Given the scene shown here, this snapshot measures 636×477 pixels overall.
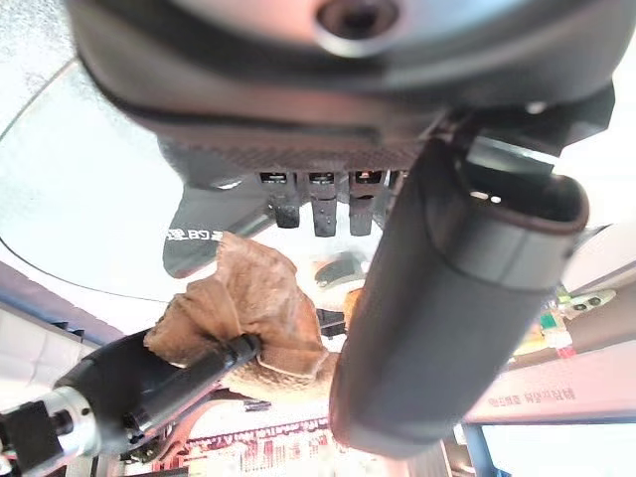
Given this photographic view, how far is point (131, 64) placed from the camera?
0.05 metres

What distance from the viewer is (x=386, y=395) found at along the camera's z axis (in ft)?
0.26

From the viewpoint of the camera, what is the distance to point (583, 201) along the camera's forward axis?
6.1 centimetres

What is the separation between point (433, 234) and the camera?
6.4 cm

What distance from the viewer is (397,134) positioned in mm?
64

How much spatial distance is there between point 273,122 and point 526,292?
0.201 feet

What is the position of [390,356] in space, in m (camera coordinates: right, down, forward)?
(0.014, 0.026, 0.076)

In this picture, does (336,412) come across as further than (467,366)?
Yes

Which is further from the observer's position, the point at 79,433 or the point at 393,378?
the point at 79,433

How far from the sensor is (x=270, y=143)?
0.07 m

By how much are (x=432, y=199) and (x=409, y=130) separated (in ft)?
0.05

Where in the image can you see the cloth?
(249, 309)

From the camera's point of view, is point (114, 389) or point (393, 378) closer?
point (393, 378)

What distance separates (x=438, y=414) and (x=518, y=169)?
0.07m

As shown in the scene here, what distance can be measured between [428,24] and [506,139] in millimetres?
25

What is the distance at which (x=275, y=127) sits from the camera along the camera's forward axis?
2.48 inches

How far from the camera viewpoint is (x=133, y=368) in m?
0.22

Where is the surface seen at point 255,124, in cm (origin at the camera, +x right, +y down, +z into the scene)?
(-1.6, -2.6, 6.2)
